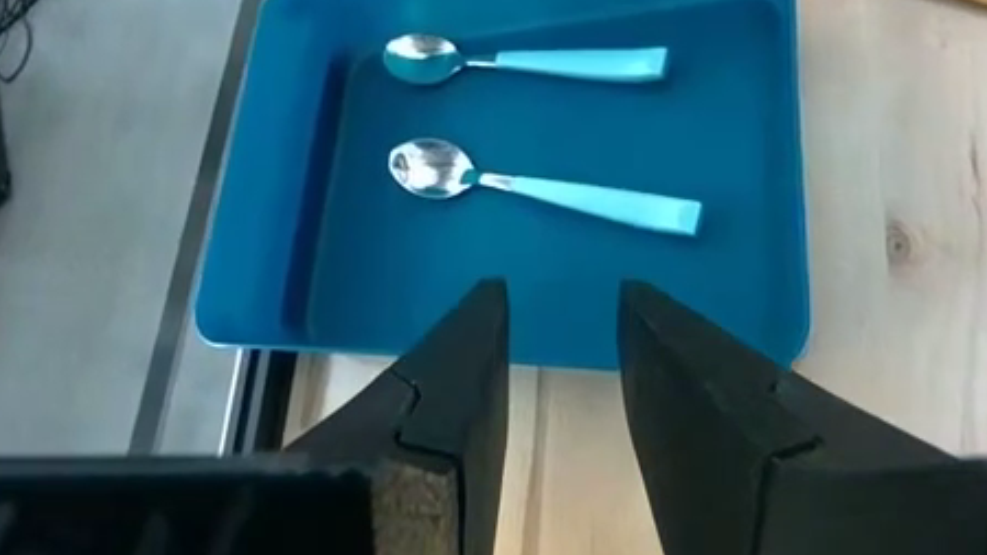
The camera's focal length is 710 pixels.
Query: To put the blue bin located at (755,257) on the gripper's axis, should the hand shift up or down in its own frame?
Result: down
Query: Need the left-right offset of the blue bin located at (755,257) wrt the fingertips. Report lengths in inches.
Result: 3.6 in right
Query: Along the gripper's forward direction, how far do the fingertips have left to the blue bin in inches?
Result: about 6.4 in
